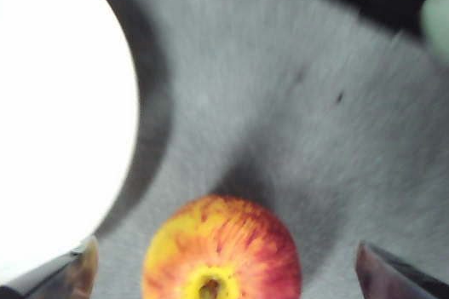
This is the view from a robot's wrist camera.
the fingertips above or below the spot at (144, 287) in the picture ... above
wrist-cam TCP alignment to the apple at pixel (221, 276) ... 0.2 cm left, then 1.9 cm down
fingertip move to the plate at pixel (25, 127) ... 11.5 cm left, then 1.9 cm up, then 10.0 cm forward
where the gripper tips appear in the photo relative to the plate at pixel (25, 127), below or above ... below
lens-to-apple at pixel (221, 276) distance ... 15.2 cm
